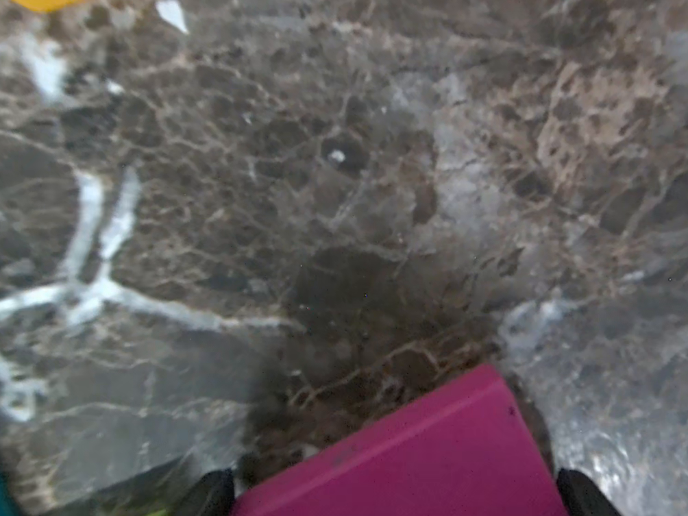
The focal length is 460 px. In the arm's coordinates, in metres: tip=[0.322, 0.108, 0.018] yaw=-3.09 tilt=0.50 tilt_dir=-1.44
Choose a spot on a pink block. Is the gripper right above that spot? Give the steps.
Pink block: at (421, 504)
Spot straight below the gripper: (392, 490)
Error right in the image ≈ 0.005 m
Error up in the image ≈ 0.004 m
Image right, in the arm's axes = (cos(yaw), sin(yaw)) = (cos(-3.09), sin(-3.09)) = (-0.999, -0.052)
Image up, in the arm's axes = (-sin(yaw), cos(yaw)) = (0.052, -0.999)
Move = error right · image right + error up · image up = 0.005 · (-0.999, -0.052) + 0.004 · (0.052, -0.999) = (-0.005, -0.004) m
Target = tip + move = (0.322, 0.108) + (-0.005, -0.004) = (0.317, 0.104) m
Length of the move = √((-0.005)² + (-0.004)²) = 0.006 m
Lined up (within 0.02 m)? 0.006 < 0.02, so yes
